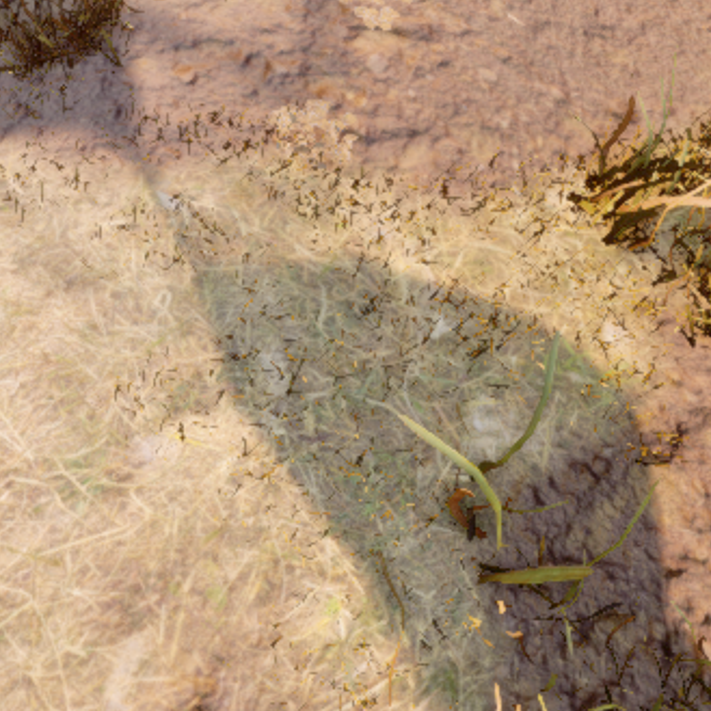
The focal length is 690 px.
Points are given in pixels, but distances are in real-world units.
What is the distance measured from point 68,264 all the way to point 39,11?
2341mm

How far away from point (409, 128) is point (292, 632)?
12.7 feet

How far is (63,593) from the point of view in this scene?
340 centimetres

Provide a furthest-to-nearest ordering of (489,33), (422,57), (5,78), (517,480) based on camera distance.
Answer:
(489,33)
(422,57)
(5,78)
(517,480)

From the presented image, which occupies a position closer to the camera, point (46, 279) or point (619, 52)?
point (46, 279)

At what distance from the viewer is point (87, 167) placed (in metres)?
4.66

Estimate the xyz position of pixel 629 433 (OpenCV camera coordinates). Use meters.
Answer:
(1.69, 0.48, 4.48)

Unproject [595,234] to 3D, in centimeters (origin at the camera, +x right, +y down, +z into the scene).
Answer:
(187, -97, 563)

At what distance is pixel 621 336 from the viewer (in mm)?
4969

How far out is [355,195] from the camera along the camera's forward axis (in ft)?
16.8

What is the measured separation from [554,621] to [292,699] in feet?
4.75

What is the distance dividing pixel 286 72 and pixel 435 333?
2627 mm

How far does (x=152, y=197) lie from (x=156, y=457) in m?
1.85

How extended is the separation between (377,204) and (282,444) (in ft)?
6.90

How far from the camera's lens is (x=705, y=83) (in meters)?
6.88

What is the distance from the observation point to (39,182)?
4.59m

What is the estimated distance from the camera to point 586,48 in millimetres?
6804

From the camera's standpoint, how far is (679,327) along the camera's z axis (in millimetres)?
4960

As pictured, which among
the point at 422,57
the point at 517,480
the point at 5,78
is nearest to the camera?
the point at 517,480

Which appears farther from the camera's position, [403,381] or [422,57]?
[422,57]

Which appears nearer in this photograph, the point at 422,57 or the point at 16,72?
the point at 16,72

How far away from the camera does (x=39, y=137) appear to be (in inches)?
189

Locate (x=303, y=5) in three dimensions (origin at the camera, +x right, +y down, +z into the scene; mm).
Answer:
(-478, -3094, 6013)
